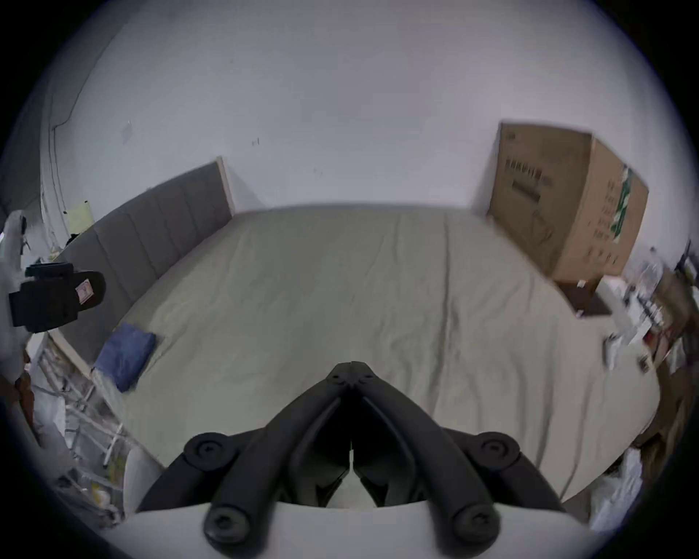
Between point (492,271) and point (358,150), the one lying at greater depth is point (358,150).
In terms of distance to the camera, between point (276,115) and point (529,302) the larger belongs to point (276,115).
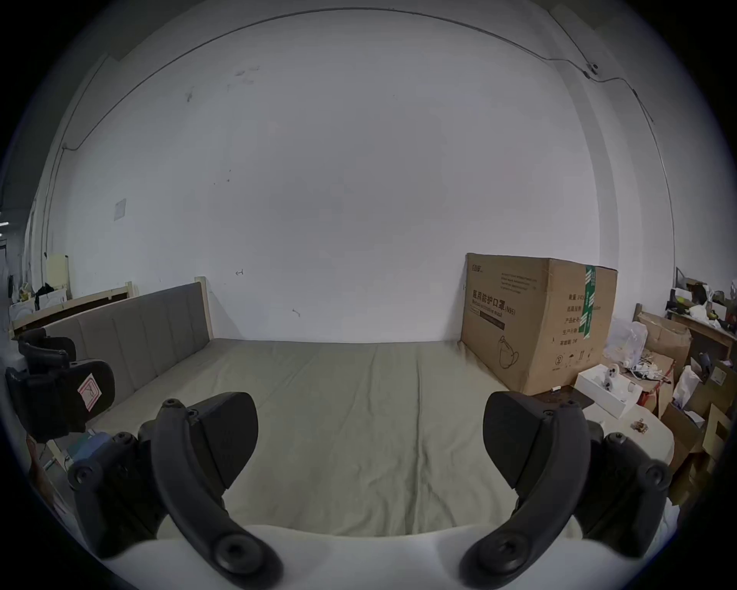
Between point (432,384) and point (196,189), the one lying at greater depth is point (196,189).
In terms of distance to the camera, between point (185,365) and point (428,202) the larger belongs to point (428,202).
